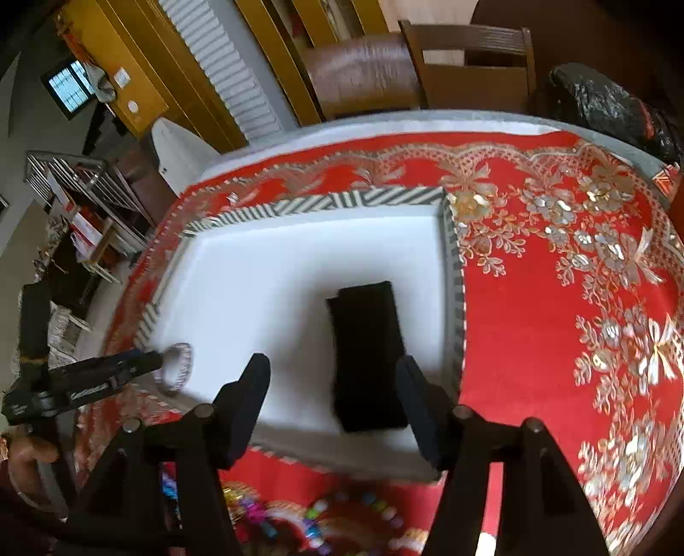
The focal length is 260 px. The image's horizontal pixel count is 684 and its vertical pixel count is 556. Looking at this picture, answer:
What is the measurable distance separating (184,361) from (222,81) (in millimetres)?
1056

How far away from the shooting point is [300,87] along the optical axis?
736 mm

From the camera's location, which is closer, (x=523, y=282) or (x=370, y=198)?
(x=523, y=282)

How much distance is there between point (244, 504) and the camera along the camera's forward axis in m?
0.155

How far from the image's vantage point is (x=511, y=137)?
0.266 meters

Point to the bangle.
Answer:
[178,368]

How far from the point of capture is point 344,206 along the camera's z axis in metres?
0.254

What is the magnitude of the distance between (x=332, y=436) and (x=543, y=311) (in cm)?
19.2

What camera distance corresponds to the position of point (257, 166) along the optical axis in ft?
1.379

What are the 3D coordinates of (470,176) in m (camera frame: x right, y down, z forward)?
(0.162, -0.135, 0.251)

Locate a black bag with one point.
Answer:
(611, 111)

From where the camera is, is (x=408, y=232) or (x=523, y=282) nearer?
(x=523, y=282)

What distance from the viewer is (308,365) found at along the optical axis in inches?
8.04

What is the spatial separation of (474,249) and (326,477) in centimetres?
22.5

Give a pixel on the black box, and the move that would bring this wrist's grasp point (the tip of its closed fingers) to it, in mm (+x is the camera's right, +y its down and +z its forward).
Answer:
[368,351], offset (24, 2, 38)

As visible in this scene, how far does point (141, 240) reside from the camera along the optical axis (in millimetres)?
1879

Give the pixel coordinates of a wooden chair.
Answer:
(428, 69)

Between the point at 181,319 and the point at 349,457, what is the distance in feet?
0.812

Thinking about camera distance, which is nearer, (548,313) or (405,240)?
(548,313)

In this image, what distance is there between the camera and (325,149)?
14.74 inches

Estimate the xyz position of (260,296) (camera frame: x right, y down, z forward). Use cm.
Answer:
(-7.0, 0.4, 25.6)
